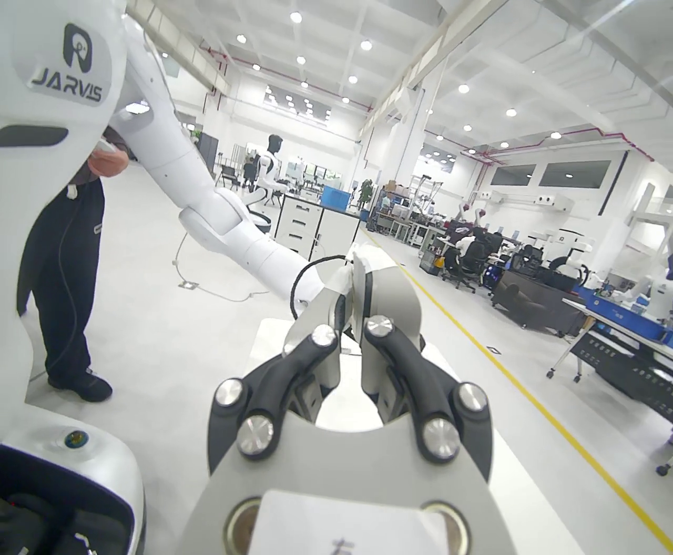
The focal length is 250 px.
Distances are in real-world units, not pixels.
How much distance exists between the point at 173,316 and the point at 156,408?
74.3 cm

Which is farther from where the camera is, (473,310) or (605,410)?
(473,310)

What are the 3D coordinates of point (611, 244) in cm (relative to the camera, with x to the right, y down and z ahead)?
(528.7, -45.0, 488.1)

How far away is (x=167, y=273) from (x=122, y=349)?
3.202 feet

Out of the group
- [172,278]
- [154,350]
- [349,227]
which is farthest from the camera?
[349,227]

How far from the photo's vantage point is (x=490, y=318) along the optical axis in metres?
3.77

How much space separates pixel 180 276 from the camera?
211.5 cm

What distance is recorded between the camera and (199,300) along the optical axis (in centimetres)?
192.1

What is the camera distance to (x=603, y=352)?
6.793ft

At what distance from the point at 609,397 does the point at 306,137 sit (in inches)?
289.83

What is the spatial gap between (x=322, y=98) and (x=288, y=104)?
0.91m

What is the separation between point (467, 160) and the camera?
6.92 metres

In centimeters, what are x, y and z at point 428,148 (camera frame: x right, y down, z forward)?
(219.9, -319.4, 677.4)

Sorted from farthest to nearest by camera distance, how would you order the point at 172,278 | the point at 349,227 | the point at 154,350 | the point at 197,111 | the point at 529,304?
the point at 197,111, the point at 529,304, the point at 349,227, the point at 172,278, the point at 154,350

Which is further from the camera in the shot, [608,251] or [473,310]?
[608,251]

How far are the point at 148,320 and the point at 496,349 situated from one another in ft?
10.56

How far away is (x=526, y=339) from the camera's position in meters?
3.36

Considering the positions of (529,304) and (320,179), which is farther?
(320,179)

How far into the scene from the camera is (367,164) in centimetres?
685.9

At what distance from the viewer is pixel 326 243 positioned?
102.27 inches

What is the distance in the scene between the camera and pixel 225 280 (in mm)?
2358

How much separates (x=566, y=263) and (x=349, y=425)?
4.19 m

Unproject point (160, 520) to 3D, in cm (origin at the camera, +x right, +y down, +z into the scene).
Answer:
(-62.7, 83.9, 72.3)
